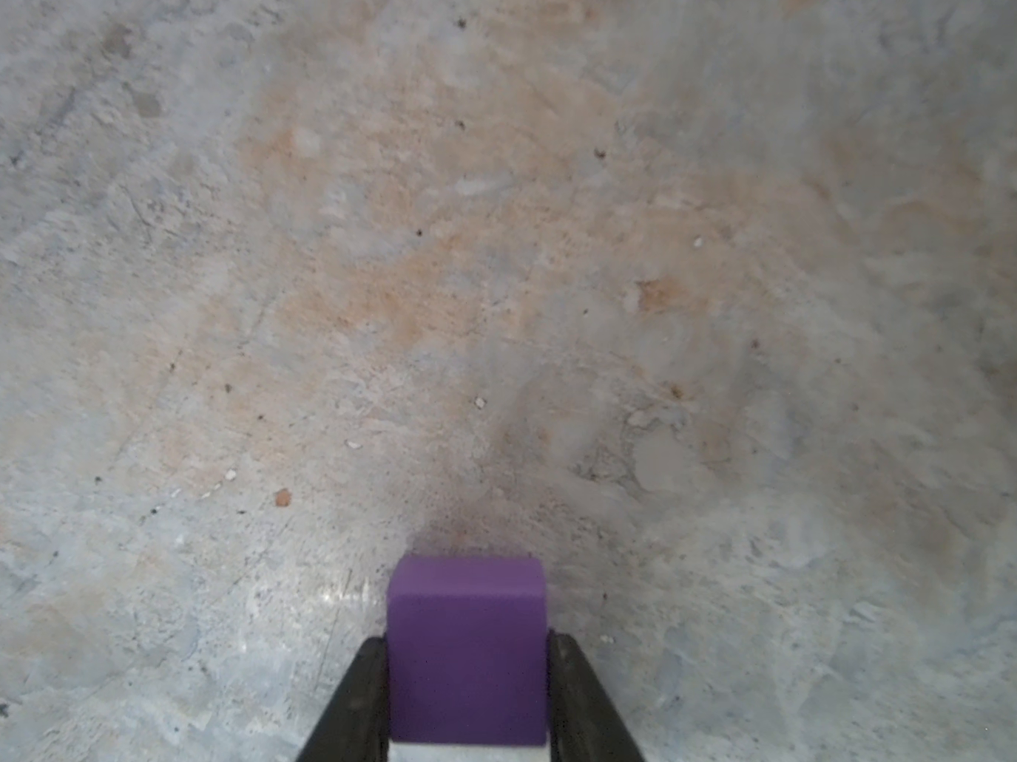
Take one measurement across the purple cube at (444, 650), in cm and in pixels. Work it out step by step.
Physical span ≈ 2.8 cm
Opposite edges: (387, 649), (546, 652)
Apparent span = √((546 − 387)² + (652 − 649)²) = 159 px
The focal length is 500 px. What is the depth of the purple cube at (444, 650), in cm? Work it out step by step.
Depth = focal length × physical span / apparent span = 500 × 2.8 / 159 = 8.8 cm
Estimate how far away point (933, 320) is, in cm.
9.9
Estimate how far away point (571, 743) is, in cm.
7.0
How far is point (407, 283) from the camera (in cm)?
10.4
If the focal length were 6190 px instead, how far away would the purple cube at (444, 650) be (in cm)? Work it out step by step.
Depth = focal length × physical span / apparent span = 6190 × 2.8 / 159 = 109.0 cm
